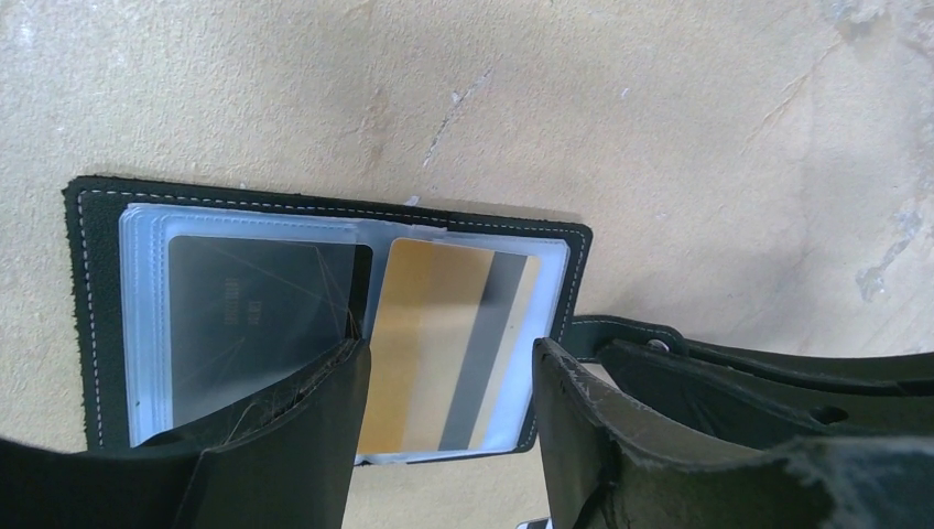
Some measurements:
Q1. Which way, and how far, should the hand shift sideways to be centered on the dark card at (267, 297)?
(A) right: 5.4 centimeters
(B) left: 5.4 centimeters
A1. (B) left: 5.4 centimeters

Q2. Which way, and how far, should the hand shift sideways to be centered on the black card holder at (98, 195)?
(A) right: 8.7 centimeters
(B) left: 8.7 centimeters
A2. (B) left: 8.7 centimeters

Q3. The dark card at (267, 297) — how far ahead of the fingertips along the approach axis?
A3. 0.8 centimeters

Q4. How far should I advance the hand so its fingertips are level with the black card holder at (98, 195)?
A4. 1.2 centimeters

